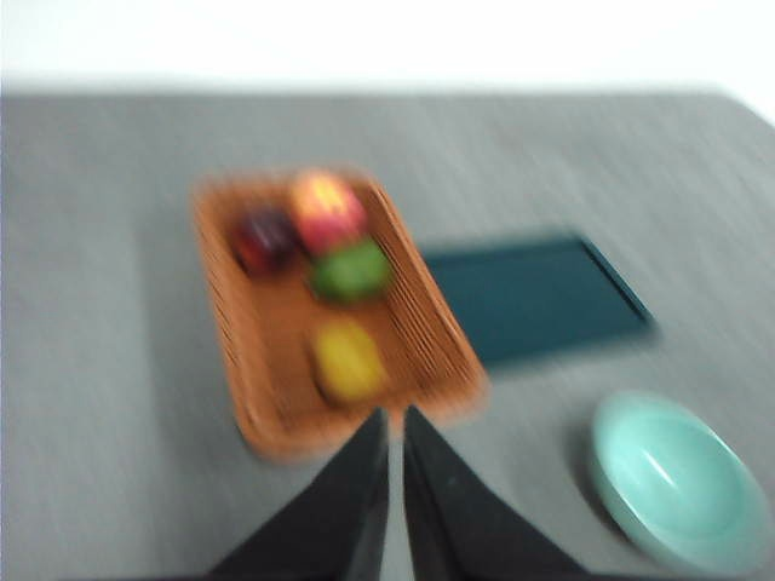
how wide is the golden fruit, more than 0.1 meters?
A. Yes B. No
B
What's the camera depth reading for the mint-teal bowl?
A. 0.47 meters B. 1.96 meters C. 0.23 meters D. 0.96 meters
A
